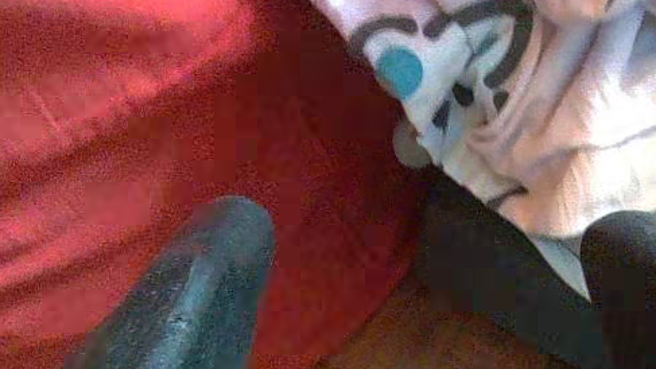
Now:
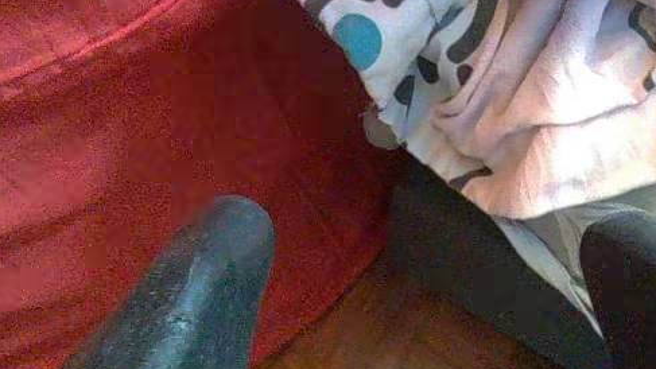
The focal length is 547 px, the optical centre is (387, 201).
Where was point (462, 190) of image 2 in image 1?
[498, 210]
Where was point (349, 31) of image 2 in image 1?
[391, 62]
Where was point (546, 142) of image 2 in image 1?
[583, 163]
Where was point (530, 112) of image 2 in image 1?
[567, 135]
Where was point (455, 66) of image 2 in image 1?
[491, 92]
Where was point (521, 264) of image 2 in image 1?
[556, 279]
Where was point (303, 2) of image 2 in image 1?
[347, 36]
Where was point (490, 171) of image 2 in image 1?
[527, 192]
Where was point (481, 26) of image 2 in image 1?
[516, 53]
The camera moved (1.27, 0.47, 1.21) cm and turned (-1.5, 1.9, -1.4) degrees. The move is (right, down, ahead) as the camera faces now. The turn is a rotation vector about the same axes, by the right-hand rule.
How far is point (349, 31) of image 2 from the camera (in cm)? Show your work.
Match in image 1: (391, 62)
Lens distortion: small
With the camera's turn undone = (391, 62) rotated by (1.5, -1.9, 1.4) degrees = (376, 47)
Parallax in x = 376 − 349 = 27 px
Pixels from centre = 376 − 387 = -11 px
Depth = (focal length × move right − pixels from centre × move ahead) / parallax = (547 × 1.27 − (-11) × 1.21) / 27 = (694.69 − (-13.31)) / 27 = 708 / 27 = 26.2 cm
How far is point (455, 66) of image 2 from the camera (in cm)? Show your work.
Match in image 1: (491, 92)
Lens distortion: small
With the camera's turn undone = (491, 92) rotated by (1.5, -1.9, 1.4) degrees = (476, 80)
Parallax in x = 476 − 455 = 21 px
Pixels from centre = 476 − 387 = 89 px
Depth = (focal length × move right − pixels from centre × move ahead) / parallax = (547 × 1.27 − 89 × 1.21) / 21 = (694.69 − 107.69) / 21 = 587 / 21 = 28.0 cm
